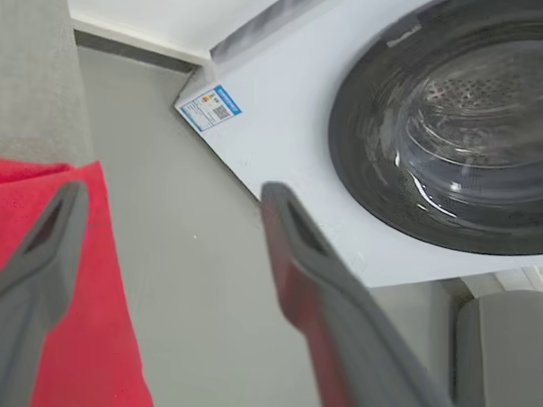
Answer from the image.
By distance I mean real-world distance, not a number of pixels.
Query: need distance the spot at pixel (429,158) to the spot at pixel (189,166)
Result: It comes to 34.9 cm.
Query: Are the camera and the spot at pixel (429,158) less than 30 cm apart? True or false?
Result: false
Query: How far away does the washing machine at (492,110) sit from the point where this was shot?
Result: Around 62.8 cm.
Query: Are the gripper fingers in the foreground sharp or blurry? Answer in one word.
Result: blurry
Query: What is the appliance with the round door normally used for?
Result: washing clothes
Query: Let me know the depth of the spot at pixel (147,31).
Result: Somewhere near 63.6 cm.
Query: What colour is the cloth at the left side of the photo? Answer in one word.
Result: red
